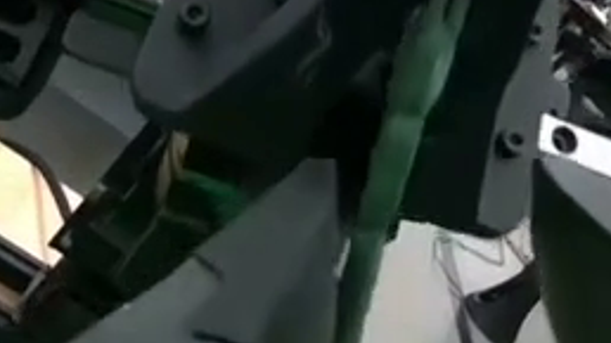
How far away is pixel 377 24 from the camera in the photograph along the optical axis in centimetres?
11.1

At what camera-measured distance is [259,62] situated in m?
0.122

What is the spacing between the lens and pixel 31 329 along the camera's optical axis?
0.559 meters

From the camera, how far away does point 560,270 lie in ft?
0.307

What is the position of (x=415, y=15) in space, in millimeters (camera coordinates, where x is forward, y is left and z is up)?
(108, -16, 23)

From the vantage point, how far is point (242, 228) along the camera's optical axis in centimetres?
8.3

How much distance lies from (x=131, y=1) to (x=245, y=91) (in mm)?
41

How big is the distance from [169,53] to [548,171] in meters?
0.070

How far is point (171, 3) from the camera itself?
5.40 inches

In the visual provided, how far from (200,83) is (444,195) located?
0.153 ft

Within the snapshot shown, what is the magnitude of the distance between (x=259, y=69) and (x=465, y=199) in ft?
0.141

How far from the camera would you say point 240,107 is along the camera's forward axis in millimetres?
130

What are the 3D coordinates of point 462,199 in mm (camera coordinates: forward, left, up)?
(135, -28, -5)

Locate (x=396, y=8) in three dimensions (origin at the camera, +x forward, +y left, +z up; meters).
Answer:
(0.108, -0.013, 0.024)

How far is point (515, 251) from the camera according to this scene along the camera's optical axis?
3932 mm

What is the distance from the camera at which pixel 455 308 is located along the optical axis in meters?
3.111
